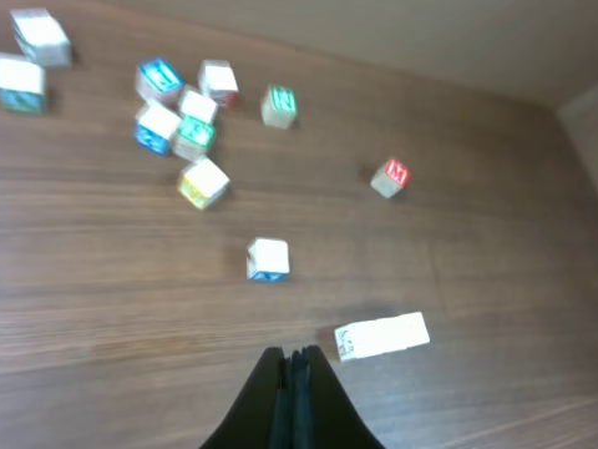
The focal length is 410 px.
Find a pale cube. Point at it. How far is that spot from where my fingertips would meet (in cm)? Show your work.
Where the fingertips would meet: at (291, 368), depth ≈ 9.5 cm
Pale cube: at (268, 250), depth ≈ 37.0 cm
Forward = object depth - fingertip depth = 37.0 - 9.5 = 27.5 cm
Right of the fingertips ≈ -2.4 cm
Down from the fingertips ≈ -1.1 cm
Distance = √(forward² + right² + down²) = √(27.5² + (-2.4)² + (-1.1)²) = 27.6 cm
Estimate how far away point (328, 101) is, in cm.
53.6
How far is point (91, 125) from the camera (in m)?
0.380
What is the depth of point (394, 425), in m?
0.381
